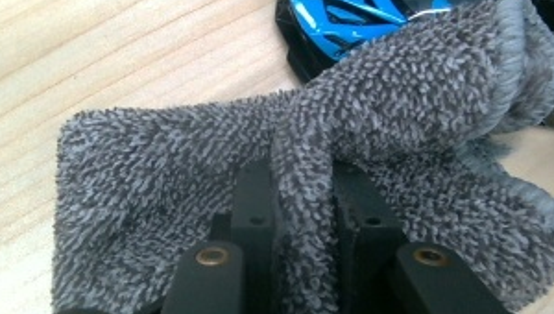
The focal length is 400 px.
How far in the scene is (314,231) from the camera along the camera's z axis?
7.3cm

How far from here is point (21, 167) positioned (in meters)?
0.12

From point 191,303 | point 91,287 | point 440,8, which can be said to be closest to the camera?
point 191,303

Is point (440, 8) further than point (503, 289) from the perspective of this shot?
Yes

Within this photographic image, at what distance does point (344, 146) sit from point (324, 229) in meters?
0.02

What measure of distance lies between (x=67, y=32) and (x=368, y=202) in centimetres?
11.9

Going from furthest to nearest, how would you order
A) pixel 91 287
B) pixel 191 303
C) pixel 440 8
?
pixel 440 8 → pixel 91 287 → pixel 191 303

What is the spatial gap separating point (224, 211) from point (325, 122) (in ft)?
0.10

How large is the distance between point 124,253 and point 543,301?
12.4 cm

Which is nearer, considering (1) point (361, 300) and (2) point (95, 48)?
(1) point (361, 300)

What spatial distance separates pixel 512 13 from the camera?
0.08 metres

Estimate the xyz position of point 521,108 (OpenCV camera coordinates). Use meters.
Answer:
(0.051, -0.010, 0.086)

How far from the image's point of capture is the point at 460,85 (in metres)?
0.08

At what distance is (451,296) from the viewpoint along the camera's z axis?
56 mm

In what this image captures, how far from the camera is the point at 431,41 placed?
0.08m

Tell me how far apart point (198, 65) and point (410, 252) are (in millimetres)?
98

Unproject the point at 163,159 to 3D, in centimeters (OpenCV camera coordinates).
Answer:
(-2.5, 0.1, 8.6)

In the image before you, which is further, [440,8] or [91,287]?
[440,8]

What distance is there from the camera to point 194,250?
0.07 metres

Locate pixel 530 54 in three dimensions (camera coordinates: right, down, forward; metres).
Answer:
(0.050, -0.020, 0.082)

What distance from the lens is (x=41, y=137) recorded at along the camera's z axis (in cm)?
12.1

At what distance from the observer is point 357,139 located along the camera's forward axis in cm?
8.3
